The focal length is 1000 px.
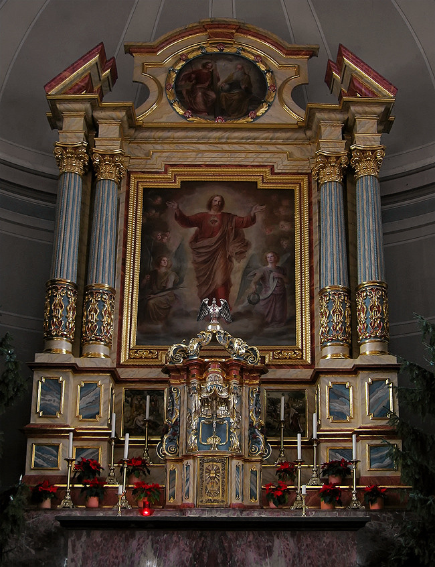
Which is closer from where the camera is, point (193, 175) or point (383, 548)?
point (383, 548)

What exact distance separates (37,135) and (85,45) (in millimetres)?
1611

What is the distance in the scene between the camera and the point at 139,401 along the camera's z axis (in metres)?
12.9

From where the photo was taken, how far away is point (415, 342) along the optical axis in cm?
1431

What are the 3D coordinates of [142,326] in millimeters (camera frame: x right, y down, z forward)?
(-1012, 571, 13438)

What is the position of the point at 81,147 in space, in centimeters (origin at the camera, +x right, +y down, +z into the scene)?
(-187, -188, 1377)

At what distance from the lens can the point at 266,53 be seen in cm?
1488

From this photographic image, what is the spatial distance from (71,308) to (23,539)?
323cm

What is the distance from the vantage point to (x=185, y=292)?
44.9 ft

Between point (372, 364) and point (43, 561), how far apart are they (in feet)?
14.9

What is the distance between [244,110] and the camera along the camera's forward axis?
1467 cm

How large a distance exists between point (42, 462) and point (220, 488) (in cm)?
226

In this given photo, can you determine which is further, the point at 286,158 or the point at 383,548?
the point at 286,158

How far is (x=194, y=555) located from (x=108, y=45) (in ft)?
30.1

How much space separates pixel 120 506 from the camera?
1033cm

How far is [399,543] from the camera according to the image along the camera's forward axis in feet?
35.4

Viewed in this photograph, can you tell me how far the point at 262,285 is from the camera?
1371cm

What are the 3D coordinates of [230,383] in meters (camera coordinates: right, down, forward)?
(0.15, 1.16, 11.62)

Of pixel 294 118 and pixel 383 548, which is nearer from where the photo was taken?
pixel 383 548

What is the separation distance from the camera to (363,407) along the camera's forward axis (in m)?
12.3

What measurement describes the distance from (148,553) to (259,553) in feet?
3.35
